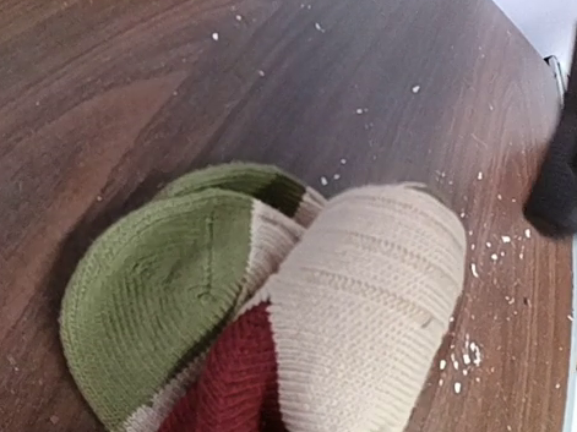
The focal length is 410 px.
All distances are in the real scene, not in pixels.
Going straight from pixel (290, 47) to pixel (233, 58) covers 32 millimetres.
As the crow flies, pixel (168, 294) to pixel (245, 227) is 26 millimetres.
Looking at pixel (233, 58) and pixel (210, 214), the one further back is pixel (233, 58).
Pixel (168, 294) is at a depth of 92 millimetres.
